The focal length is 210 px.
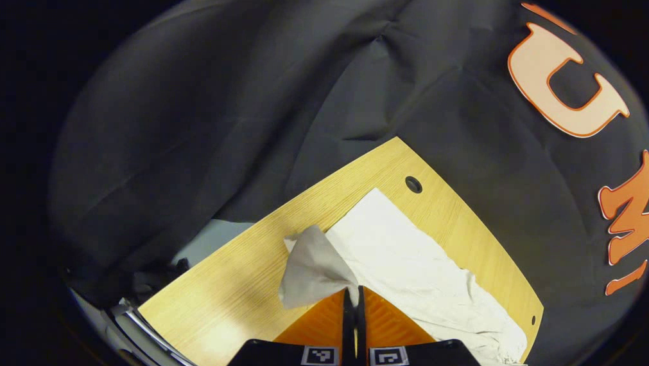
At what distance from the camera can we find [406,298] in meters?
0.307

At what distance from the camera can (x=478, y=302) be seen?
33.0cm

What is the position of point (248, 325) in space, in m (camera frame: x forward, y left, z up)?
(0.207, 0.118, -0.217)

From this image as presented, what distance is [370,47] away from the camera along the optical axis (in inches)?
16.40

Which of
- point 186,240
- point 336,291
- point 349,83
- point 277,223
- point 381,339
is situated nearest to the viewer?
point 381,339

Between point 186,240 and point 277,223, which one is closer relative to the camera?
point 277,223

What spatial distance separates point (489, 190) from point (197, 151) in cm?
87.4

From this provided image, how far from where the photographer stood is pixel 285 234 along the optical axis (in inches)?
12.97

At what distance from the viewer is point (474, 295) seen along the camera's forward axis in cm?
34.1

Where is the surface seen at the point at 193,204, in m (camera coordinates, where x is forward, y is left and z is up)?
(0.636, 0.481, -0.071)

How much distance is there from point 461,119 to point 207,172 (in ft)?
2.602

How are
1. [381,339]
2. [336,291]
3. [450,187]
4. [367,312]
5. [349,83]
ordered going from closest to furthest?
[381,339] < [367,312] < [336,291] < [349,83] < [450,187]

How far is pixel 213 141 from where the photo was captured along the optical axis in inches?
20.66

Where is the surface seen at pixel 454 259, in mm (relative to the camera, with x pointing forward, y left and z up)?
(409, -324, -216)

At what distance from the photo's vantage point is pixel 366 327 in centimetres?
7.8

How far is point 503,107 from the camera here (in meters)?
0.340

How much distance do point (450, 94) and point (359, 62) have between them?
26.8 centimetres

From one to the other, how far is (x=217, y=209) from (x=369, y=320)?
2.749 feet

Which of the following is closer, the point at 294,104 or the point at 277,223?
the point at 277,223

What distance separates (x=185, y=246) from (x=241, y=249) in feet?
2.543

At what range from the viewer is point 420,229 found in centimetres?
44.1

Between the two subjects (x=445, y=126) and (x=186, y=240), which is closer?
(x=445, y=126)

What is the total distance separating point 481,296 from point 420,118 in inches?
24.48
